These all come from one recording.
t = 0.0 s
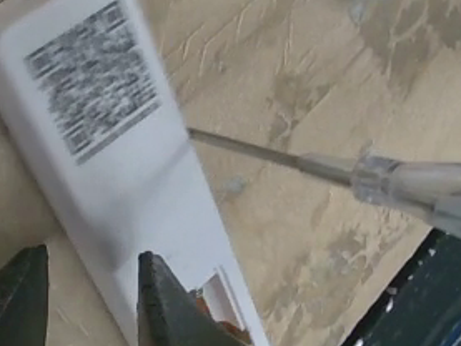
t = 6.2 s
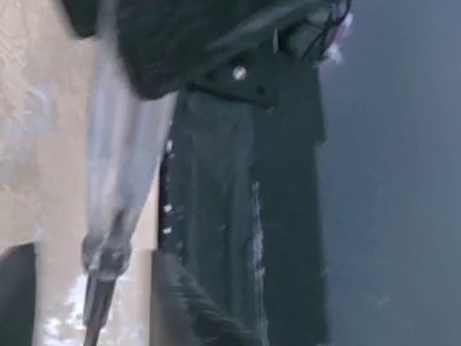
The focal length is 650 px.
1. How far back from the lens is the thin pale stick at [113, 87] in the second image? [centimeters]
10.1 centimetres
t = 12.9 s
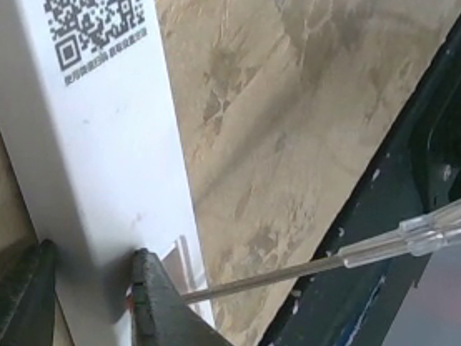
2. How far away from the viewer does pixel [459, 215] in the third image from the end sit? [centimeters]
9.8 centimetres
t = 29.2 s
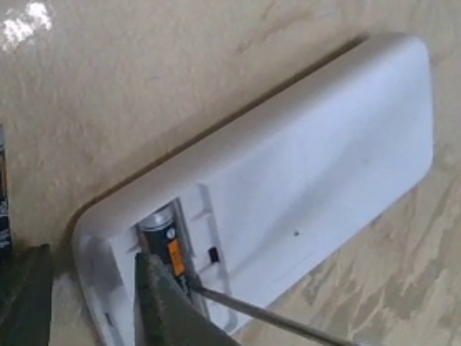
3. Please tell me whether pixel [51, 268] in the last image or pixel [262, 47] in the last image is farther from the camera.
pixel [262, 47] in the last image
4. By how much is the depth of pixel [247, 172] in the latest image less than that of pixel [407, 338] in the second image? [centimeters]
27.2 centimetres
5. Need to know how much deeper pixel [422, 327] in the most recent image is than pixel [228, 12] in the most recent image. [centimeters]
13.4 centimetres
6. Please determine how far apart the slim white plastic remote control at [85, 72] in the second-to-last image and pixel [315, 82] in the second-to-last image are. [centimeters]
15.5 centimetres
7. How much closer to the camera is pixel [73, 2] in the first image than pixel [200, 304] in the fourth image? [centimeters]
4.2 centimetres
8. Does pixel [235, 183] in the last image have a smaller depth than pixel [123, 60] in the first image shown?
no
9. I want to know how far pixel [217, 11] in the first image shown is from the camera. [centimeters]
18.5 centimetres
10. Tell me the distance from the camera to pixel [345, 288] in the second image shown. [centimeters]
43.1 centimetres
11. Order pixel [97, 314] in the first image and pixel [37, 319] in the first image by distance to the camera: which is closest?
pixel [37, 319] in the first image
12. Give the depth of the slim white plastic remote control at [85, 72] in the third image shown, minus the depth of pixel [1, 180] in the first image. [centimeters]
-3.1 centimetres
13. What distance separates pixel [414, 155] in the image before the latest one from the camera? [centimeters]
37.9 centimetres
